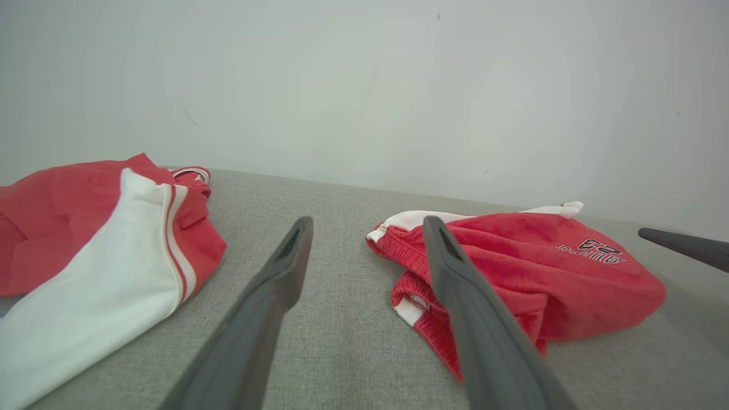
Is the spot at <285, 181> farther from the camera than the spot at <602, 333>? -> yes
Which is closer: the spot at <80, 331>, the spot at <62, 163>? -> the spot at <80, 331>
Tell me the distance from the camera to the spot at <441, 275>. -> approx. 82 millimeters
